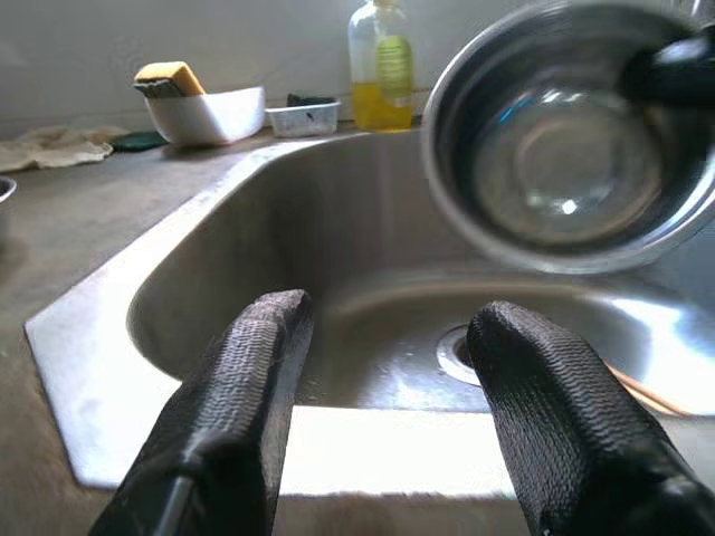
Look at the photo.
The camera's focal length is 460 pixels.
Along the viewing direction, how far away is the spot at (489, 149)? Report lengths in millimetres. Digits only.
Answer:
213
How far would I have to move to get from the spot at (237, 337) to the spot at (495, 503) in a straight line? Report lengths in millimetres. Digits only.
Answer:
64
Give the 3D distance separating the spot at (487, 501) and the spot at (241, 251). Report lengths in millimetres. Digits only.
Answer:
269
